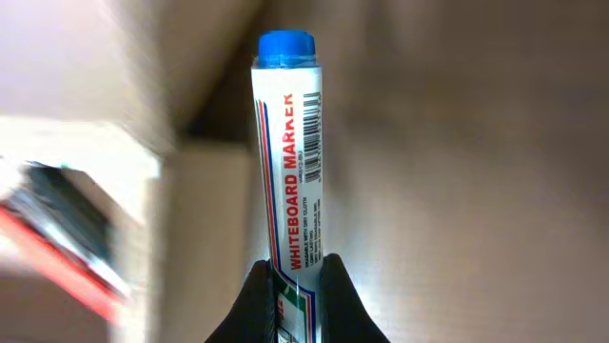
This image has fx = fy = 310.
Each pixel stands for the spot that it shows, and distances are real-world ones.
1. Please compute the straight-line distance between the point at (552,273) and the point at (512,149). Answer in a sentence.
The vector from the point at (552,273) to the point at (512,149) has a length of 7.3 cm.
2. i need the depth for the point at (442,62)
Answer in a sentence.
The camera is separated from the point at (442,62) by 16.7 cm.
3. Camera-to-point at (512,149) range? Answer in a sentence.
The picture puts the point at (512,149) at a depth of 16.6 cm.
4. Which of these is closer to the viewer: the point at (265,89) or the point at (555,132)? Answer in a sentence.
Measured from the camera, the closer of the point at (265,89) and the point at (555,132) is the point at (265,89).
5. The point at (367,211) — depth? Answer in a sentence.
The point at (367,211) appears at a camera distance of 17.5 cm.
6. For the log: distance between the point at (555,132) and the point at (45,200)? Answer in a sentence.
The point at (45,200) lies at a distance from the point at (555,132) of about 28.6 cm.
